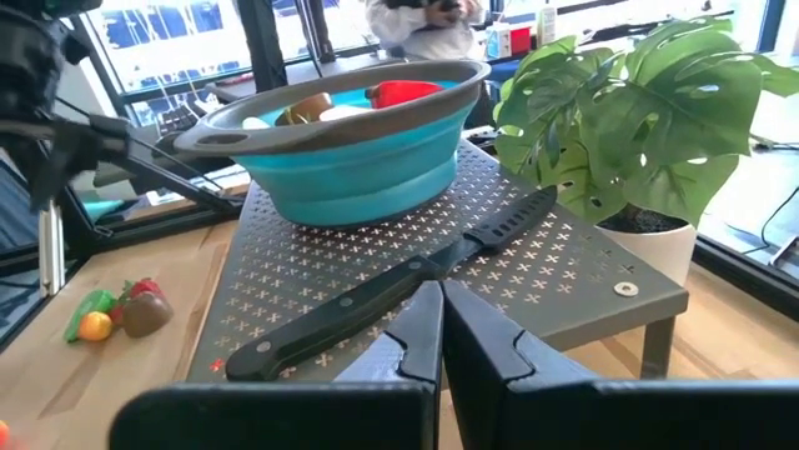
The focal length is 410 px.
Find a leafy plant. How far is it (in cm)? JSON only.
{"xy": [637, 113], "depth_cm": 23.6}
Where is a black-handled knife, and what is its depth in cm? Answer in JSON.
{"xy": [373, 300], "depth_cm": 18.5}
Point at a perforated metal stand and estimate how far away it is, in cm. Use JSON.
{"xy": [563, 270], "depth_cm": 19.8}
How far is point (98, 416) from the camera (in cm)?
34.4
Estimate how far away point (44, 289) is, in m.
0.552
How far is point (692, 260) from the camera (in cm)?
39.3
